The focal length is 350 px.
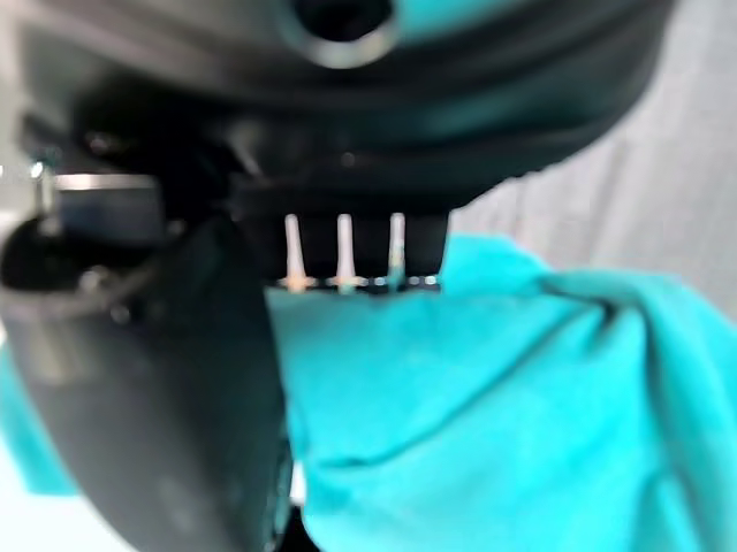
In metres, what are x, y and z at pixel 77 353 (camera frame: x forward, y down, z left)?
(0.050, 0.010, 0.042)

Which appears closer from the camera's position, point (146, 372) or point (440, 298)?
point (146, 372)

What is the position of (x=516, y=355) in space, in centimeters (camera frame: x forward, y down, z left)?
(8.9, 1.8, -3.8)

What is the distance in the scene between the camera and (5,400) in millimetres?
73

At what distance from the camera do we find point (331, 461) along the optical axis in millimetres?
81

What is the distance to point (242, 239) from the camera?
0.061 meters

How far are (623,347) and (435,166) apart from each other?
0.069 metres

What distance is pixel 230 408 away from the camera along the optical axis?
6.2 centimetres

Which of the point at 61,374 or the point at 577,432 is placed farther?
the point at 577,432

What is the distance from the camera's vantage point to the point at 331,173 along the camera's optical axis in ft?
0.222

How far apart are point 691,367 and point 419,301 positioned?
0.068 meters

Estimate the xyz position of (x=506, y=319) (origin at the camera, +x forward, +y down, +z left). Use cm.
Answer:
(9.1, 0.8, -3.6)

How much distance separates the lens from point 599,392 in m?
0.088

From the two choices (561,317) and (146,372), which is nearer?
(146,372)

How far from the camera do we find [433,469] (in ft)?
0.266

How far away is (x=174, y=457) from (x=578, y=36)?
8.8 cm

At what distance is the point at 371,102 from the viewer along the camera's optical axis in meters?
0.052

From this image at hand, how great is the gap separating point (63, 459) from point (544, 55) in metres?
0.098

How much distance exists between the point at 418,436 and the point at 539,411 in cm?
3.1

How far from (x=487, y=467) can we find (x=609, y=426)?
0.034 metres

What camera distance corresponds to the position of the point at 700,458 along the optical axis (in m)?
0.082
